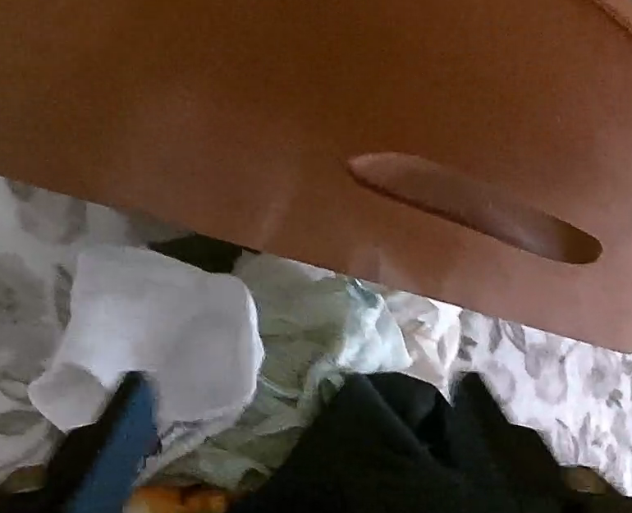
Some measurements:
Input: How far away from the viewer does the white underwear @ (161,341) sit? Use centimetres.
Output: 19.0
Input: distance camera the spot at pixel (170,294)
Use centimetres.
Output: 20.6
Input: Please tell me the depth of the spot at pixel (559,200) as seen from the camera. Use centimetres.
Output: 13.5
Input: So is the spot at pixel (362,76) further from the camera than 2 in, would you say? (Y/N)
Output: Y.
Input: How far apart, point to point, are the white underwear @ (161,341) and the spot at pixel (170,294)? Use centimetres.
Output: 2.4
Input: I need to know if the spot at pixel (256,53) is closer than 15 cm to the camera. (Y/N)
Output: Y.
